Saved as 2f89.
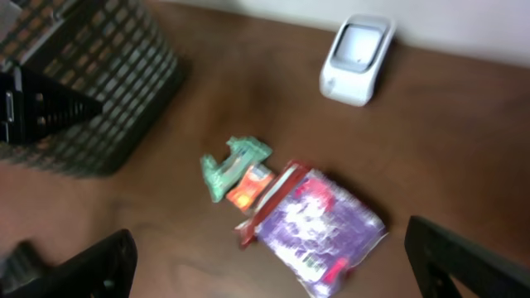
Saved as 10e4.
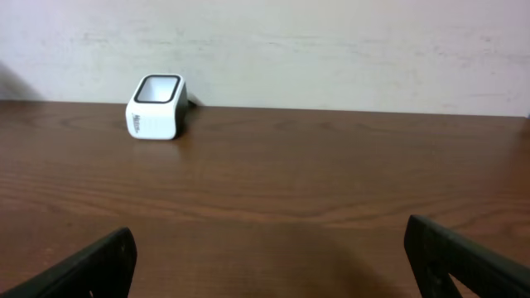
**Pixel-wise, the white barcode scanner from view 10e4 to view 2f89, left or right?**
Right.

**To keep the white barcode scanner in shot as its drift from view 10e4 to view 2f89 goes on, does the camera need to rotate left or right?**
Right.

